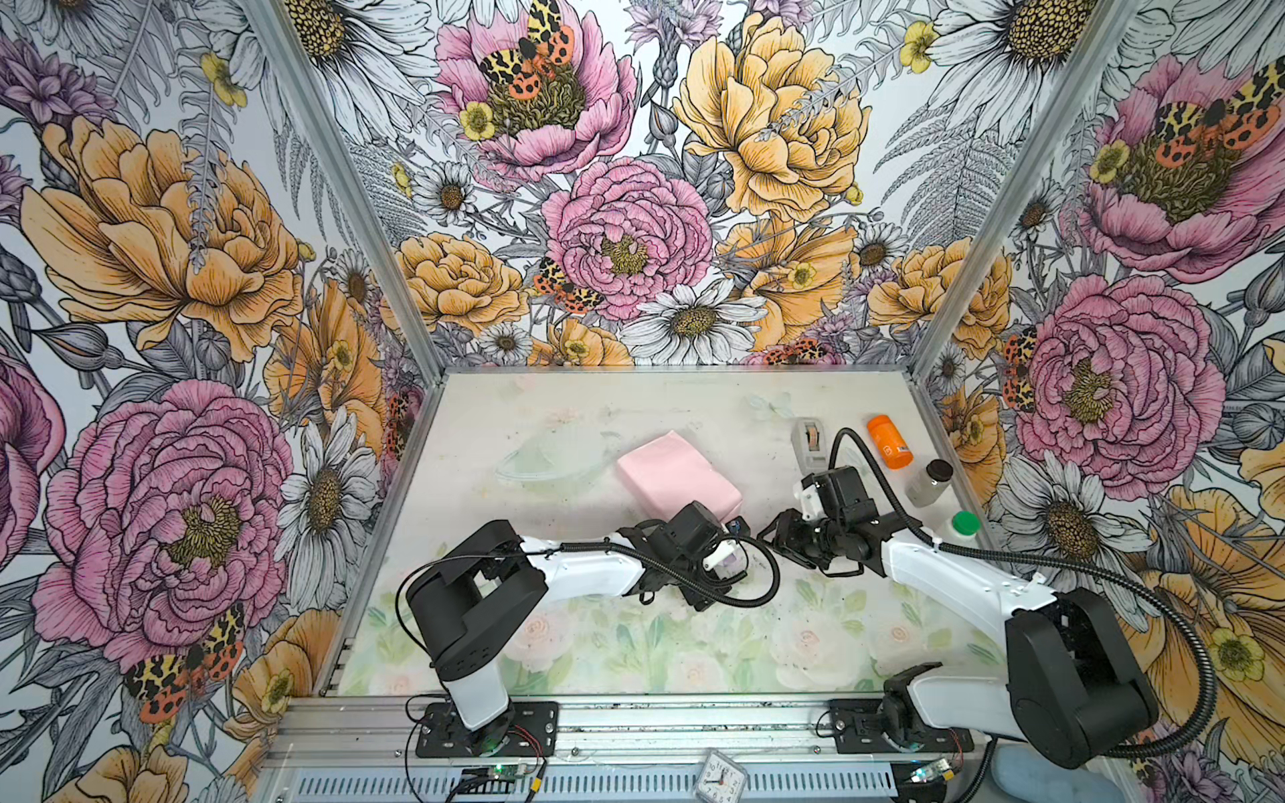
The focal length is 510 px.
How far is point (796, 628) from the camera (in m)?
0.855
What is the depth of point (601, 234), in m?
1.020
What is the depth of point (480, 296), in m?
1.134
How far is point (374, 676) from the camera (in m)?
0.802
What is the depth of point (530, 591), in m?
0.463
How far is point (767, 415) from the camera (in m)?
1.162
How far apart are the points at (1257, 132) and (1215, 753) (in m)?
0.732
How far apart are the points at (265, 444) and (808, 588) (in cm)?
88.9
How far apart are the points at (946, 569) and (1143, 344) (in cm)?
48.4
